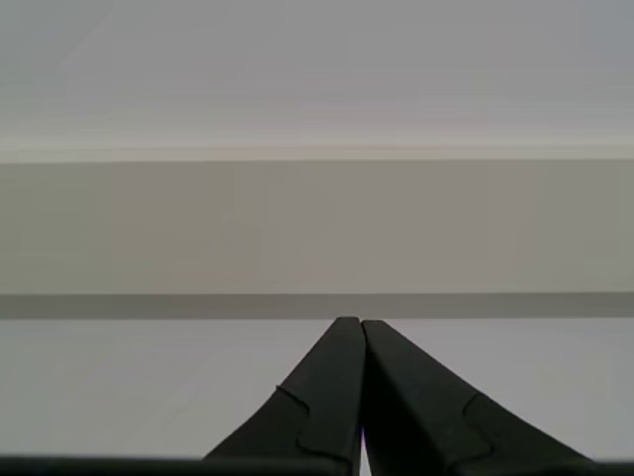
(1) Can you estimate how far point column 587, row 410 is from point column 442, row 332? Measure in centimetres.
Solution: 13.8
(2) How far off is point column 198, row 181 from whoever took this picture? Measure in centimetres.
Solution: 41.3
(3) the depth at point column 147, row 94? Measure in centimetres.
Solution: 40.9
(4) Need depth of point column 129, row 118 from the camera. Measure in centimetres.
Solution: 41.4
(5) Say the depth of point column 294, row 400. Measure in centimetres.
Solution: 6.9
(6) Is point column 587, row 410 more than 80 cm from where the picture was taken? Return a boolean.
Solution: false
